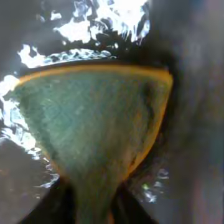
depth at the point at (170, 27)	7.9 centimetres
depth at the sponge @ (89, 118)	7.9 centimetres
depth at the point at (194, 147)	9.3 centimetres
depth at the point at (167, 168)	9.6 centimetres
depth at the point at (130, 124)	8.2 centimetres
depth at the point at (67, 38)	8.1 centimetres
